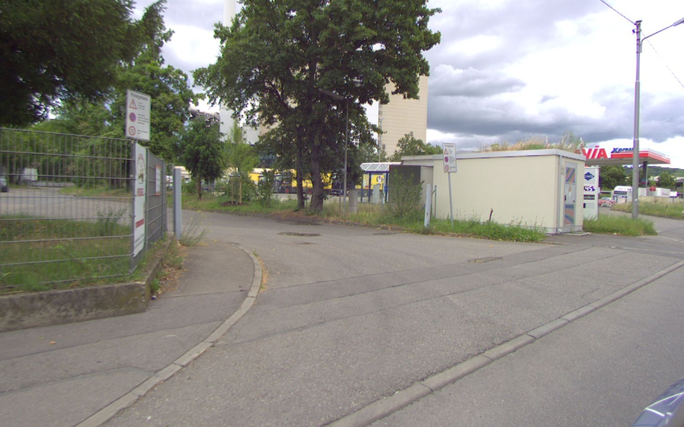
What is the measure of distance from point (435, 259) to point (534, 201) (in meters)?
8.26

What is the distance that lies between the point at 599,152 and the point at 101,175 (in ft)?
161

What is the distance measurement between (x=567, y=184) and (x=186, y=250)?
13430mm

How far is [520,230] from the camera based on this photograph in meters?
14.3

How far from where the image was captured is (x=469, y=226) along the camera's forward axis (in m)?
15.0

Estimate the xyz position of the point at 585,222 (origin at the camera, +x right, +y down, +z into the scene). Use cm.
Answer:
(925, 31, 1728)

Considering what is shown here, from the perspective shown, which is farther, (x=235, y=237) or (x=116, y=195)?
(x=235, y=237)

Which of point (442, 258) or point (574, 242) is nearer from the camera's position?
point (442, 258)

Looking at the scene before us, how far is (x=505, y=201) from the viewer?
16.5m

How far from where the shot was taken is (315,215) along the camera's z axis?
19540 mm

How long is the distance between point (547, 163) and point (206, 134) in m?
19.1

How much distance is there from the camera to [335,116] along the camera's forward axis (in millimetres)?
20723

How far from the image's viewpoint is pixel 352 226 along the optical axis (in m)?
16.4

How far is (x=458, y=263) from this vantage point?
9.01 meters

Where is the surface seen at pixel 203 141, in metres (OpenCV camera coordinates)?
(-8.61, -4.31, 26.24)

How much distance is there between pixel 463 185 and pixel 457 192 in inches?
14.4

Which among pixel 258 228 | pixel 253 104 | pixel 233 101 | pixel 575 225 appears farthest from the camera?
pixel 253 104

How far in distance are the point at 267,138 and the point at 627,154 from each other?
37.6 meters

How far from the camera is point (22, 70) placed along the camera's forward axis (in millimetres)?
6468

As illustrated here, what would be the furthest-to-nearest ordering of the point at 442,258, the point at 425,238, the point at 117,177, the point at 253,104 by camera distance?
1. the point at 253,104
2. the point at 425,238
3. the point at 442,258
4. the point at 117,177

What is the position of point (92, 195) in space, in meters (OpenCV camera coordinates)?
(-2.54, -0.18, 4.24)

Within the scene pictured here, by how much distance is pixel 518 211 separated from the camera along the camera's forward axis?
16220mm

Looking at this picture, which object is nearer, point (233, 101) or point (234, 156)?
point (233, 101)
